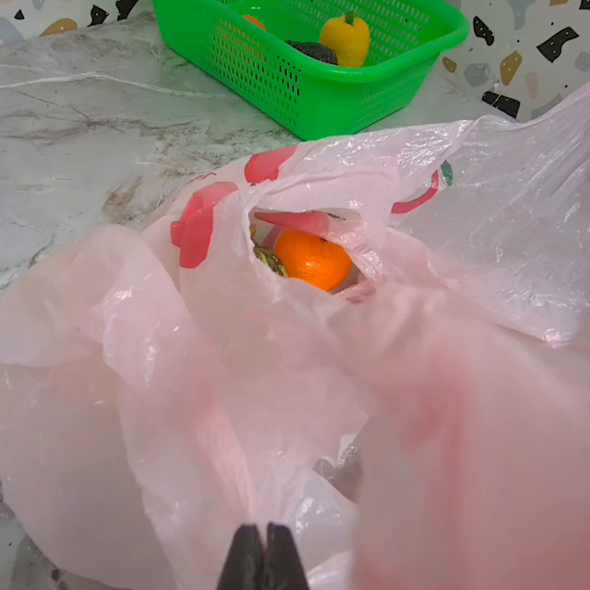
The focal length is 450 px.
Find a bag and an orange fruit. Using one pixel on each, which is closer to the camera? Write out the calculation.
Bag: pixel (144, 491), depth ≈ 14.0 cm
Orange fruit: pixel (315, 261), depth ≈ 30.3 cm
Depths: 14.0 < 30.3
Closer to the camera: bag
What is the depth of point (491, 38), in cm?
64.6
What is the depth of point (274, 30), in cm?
67.3
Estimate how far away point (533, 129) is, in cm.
25.9
